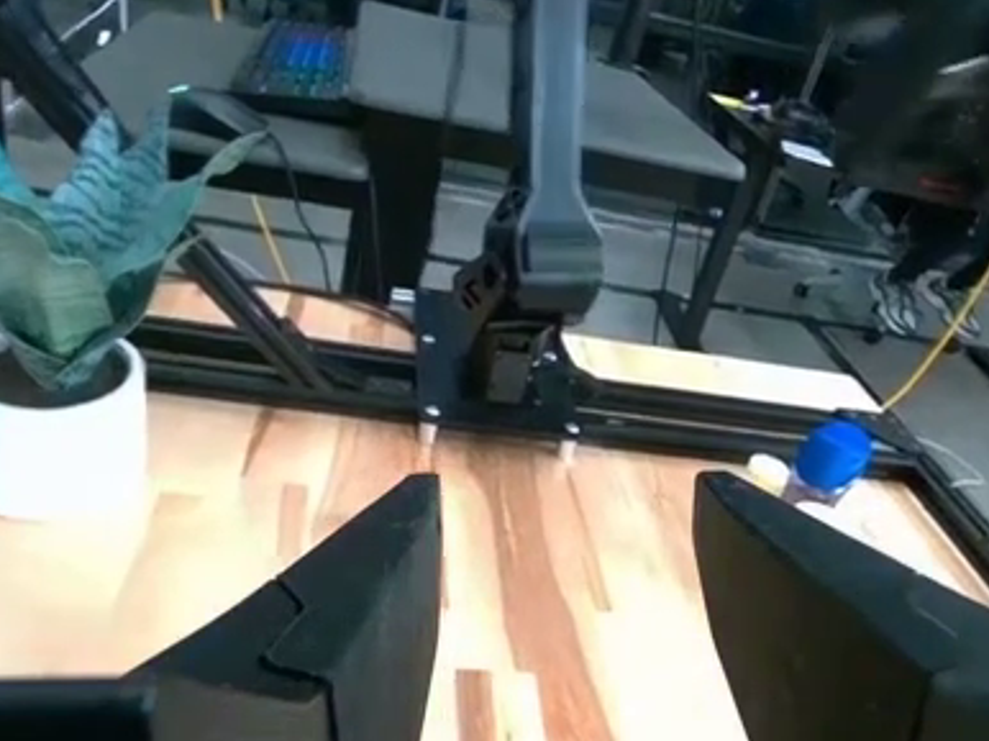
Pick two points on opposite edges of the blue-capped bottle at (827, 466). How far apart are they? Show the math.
Physical size: about 4.0 cm
Edge pixels: (797, 451), (854, 479)
Size in the image = sqrt((854 - 797)^2 + (479 - 451)^2) = 64 px
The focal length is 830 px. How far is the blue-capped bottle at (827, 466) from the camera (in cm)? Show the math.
Depth = focal length * physical size / size in the image = 830 * 4.0 / 64 = 51.9 cm
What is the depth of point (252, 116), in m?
0.906
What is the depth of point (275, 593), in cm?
7.2
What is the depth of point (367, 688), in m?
0.068
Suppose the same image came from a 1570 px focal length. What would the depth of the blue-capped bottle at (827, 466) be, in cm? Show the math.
Depth = focal length * physical size / size in the image = 1570 * 4.0 / 64 = 98.1 cm
